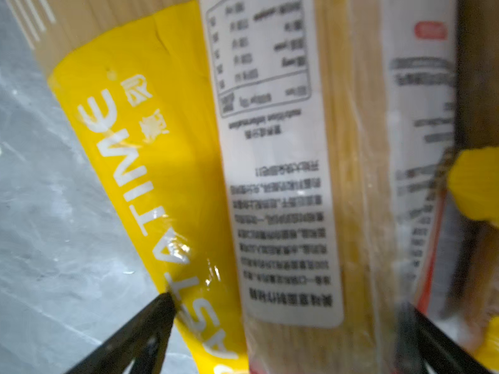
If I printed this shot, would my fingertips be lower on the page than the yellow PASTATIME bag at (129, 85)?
yes
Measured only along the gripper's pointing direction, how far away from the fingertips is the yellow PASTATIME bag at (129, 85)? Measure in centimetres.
2.1 cm
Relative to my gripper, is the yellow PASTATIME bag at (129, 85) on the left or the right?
left
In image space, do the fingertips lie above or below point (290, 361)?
above
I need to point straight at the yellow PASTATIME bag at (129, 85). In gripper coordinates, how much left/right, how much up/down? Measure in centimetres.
5.2 cm to the left, 8.2 cm up
